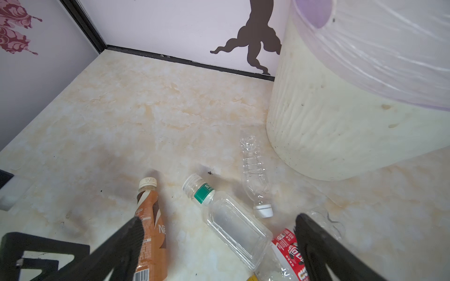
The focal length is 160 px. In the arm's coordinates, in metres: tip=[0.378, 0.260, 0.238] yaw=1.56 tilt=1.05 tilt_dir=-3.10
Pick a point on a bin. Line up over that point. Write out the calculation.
Bin: at (341, 121)
Going straight down, the gripper lands at: (227, 235)
Gap right in the picture ≈ 0.132 m
Gap up in the picture ≈ 0.092 m
Picture right, in the arm's axes = (cos(yaw), sin(yaw)) = (cos(1.56), sin(1.56)) = (0.011, 1.000)
Picture up, in the arm's axes = (-sin(yaw), cos(yaw)) = (-1.000, 0.011)
Move = gap right × picture right + gap up × picture up = 0.132 × (0.011, 1.000) + 0.092 × (-1.000, 0.011) = (-0.091, 0.133) m
Target = tip + move = (0.378, 0.260) + (-0.091, 0.133) = (0.287, 0.393) m
Length of the move = √((-0.091)² + 0.133²) = 0.161 m
Lined up before the move (within 0.02 m)? 0.161 ≥ 0.02, so no
